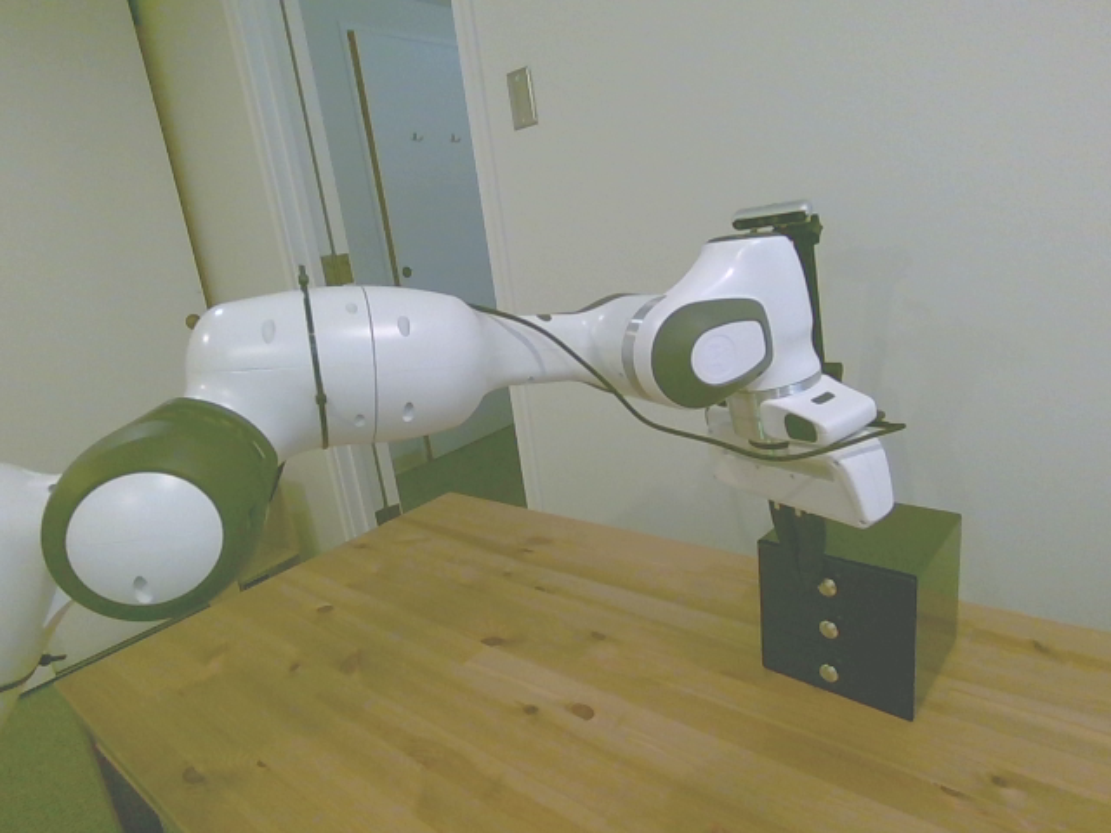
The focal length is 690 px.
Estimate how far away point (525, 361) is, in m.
0.59
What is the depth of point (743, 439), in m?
0.67
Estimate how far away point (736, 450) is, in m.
0.69
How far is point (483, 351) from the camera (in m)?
0.48
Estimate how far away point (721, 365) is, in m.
0.53
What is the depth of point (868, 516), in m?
0.56
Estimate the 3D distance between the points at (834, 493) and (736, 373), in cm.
14.3
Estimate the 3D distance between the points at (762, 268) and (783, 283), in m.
0.02
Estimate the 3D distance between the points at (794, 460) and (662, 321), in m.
0.19
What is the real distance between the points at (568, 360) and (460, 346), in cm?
18.1
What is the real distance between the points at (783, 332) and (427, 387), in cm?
30.2
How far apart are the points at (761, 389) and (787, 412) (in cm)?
3.1
